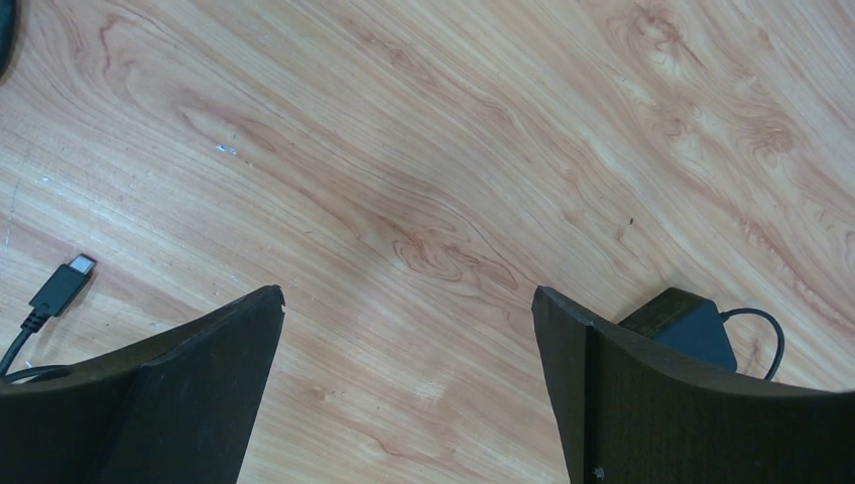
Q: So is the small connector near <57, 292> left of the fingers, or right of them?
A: left
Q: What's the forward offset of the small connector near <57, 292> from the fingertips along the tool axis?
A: 29 millimeters
